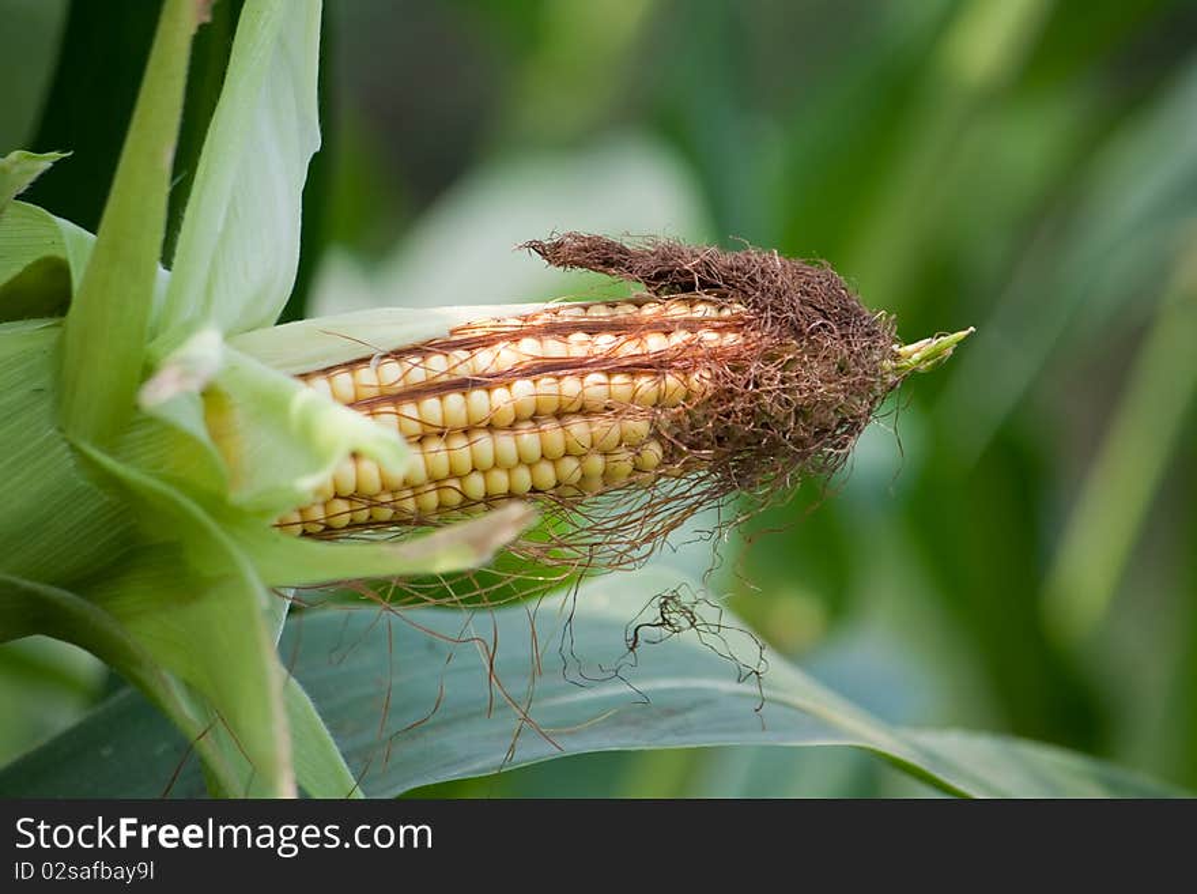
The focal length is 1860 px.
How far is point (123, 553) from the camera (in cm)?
33.8
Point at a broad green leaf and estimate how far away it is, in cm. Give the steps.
Pixel: (571, 701)
Endpoints: (0, 774), (1175, 791)
Size in pixels = √((1175 − 0)² + (791 − 774)²) = 1175 px
Real size ≈ 27.0 cm
Depth = focal length × real size ÷ size in pixels = 1860 × 27.0 ÷ 1175 = 42.7 cm
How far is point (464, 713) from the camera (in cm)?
41.2
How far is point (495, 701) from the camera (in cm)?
41.7
